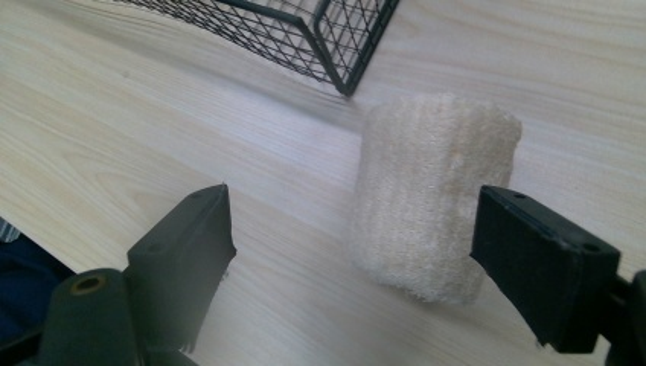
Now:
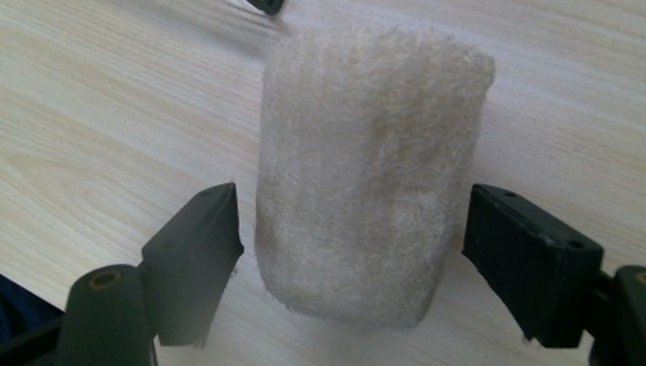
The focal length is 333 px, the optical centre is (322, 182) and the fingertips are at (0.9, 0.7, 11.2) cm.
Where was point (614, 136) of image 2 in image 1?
[605, 178]
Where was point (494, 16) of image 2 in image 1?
[504, 98]
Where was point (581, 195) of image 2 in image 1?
[587, 223]
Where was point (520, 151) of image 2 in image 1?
[534, 189]
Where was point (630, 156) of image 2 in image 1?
[620, 192]
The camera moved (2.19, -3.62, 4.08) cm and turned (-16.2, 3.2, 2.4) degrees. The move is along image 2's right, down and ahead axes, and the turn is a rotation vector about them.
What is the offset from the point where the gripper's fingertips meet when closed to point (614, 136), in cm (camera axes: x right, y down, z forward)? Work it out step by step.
Match in image 1: (605, 178)
Lens distortion: small
With the camera's turn undone = (605, 178) rotated by (16.2, -3.2, -2.4) degrees = (585, 72)
Parallax in y = 72 − 136 = -64 px
Pixels from centre = 72 − 182 = -110 px
Depth = (focal length × move down − pixels from centre × move ahead) / parallax = (333 × (-3.62) − (-110) × 4.08) / (-64) = (-1205.46 − (-448.8)) / (-64) = -756.66 / (-64) = 11.8 cm
Right of the camera ≈ 10.5 cm
Down from the camera ≈ -1.7 cm
From the fingertips = (right, down, depth) − fingertips = (10.5, -1.7, 11.8) − (0.9, 0.7, 11.2) = (9.6, -2.4, 0.6) cm
Between the fingers? no
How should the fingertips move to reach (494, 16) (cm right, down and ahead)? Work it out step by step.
Match in image 1: (504, 98)
Lens distortion: small
With the camera's turn undone = (504, 98) rotated by (16.2, -3.2, -2.4) degrees = (495, -17)
Parallax in y = -17 − 16 = -33 px
Pixels from centre = -17 − 182 = -199 px
Depth = (focal length × move down − pixels from centre × move ahead) / parallax = (333 × (-3.62) − (-199) × 4.08) / (-33) = (-1205.46 − (-811.92)) / (-33) = -393.54 / (-33) = 11.9 cm
Right of the camera = (x − centre x) × depth / focal length = (494 − 322) × 11.9 / 333 = 6.1 cm
Down from the camera = (y − centre y) × depth / focal length = (16 − 182) × 11.9 / 333 = -5.9 cm
From the fingertips = (right, down, depth) − fingertips = (6.1, -5.9, 11.9) − (0.9, 0.7, 11.2) = (5.2, -6.6, 0.7) cm
Between the fingers? no
